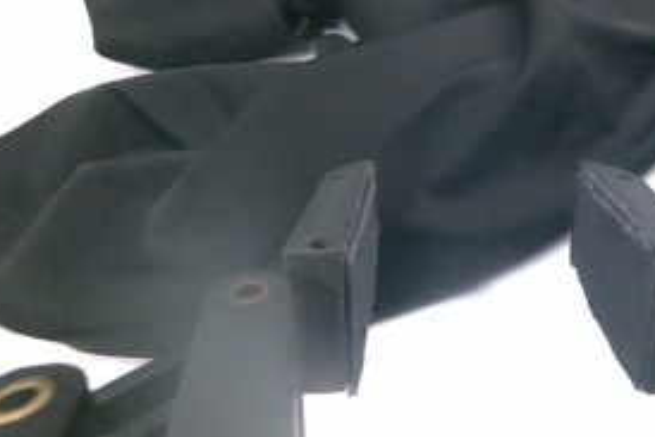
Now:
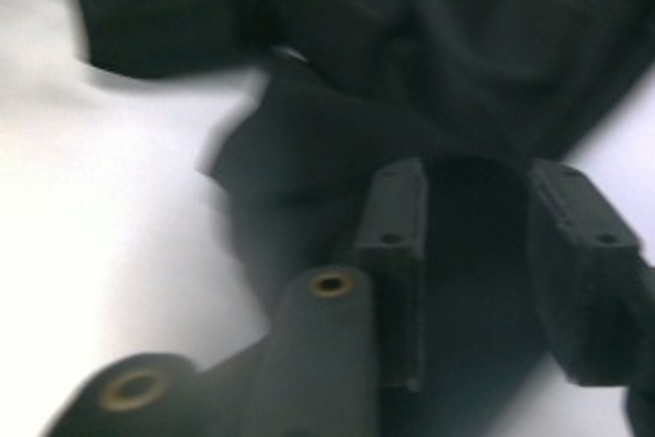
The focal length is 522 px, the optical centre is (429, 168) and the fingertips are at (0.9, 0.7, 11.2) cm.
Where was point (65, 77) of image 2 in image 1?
[78, 70]
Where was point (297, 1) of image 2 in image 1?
out of view
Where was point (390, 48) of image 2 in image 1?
[467, 12]
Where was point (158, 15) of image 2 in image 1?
out of view
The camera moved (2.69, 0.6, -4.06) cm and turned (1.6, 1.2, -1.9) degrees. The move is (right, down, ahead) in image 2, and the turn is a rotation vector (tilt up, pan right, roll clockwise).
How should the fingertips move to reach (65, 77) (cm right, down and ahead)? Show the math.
Same point in image 1: (78, 70)
Lens distortion: small
Without the rotation = (78, 70) rotated by (-1.6, -1.2, 1.9) degrees = (67, 72)
Disparity in y = 72 - 77 = -5 px, too small to triangulate
Estimated depth ≈ 22.8 cm
Right of the camera ≈ -16.1 cm
Down from the camera ≈ -4.0 cm
Offset = (right, down, depth) - fingertips = (-16.1, -4.0, 22.8) - (0.9, 0.7, 11.2) = (-17.0, -4.7, 11.6) cm
Between the fingers? no
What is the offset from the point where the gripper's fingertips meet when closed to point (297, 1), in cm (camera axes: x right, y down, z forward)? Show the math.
Same point in image 1: out of view, so can't triangulate
Estimated depth ≈ 21.1 cm
Right of the camera = (x - centre x) * depth / focal length = (297 - 429) * 21.1 / 522 = -5.3 cm
Down from the camera = (y - centre y) * depth / focal length = (1 - 168) * 21.1 / 522 = -6.8 cm
Offset = (right, down, depth) - fingertips = (-5.3, -6.8, 21.1) - (0.9, 0.7, 11.2) = (-6.2, -7.5, 9.9) cm
Between the fingers? no
